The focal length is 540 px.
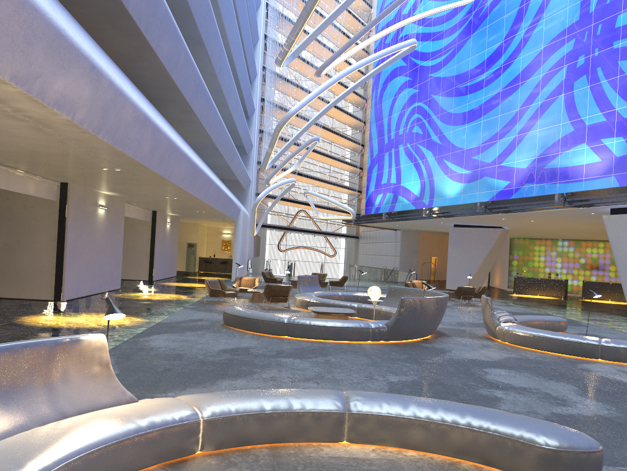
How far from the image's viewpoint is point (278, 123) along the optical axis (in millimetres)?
23988

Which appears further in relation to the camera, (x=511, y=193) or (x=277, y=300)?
(x=511, y=193)

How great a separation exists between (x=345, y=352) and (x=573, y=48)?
20.2 m

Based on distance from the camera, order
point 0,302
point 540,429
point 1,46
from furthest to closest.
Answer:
1. point 0,302
2. point 1,46
3. point 540,429

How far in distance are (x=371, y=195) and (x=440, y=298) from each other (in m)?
29.6

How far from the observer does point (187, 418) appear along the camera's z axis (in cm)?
450

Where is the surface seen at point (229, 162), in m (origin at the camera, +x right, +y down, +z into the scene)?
(-4.19, -4.57, 27.03)

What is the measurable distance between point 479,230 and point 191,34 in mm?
21367

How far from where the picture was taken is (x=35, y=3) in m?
5.68

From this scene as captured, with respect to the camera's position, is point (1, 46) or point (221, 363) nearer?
point (1, 46)

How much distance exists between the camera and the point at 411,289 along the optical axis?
15070 millimetres

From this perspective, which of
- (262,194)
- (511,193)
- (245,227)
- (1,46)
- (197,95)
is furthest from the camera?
(245,227)

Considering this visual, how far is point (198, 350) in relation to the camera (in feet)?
30.8

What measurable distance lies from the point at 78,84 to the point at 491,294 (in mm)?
28061

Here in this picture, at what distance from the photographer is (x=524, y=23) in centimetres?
2634

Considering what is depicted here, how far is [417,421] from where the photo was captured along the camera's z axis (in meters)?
4.94

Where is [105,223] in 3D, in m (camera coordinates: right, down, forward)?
(-7.26, -1.06, 18.94)

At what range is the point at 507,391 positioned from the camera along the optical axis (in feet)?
25.1

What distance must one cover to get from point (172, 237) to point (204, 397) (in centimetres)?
2640

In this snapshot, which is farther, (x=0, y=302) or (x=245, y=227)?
(x=245, y=227)

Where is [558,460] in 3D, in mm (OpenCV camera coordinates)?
(1954, 1640, 4324)

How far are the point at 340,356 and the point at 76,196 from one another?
10.7 meters

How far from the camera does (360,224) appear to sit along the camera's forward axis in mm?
41097
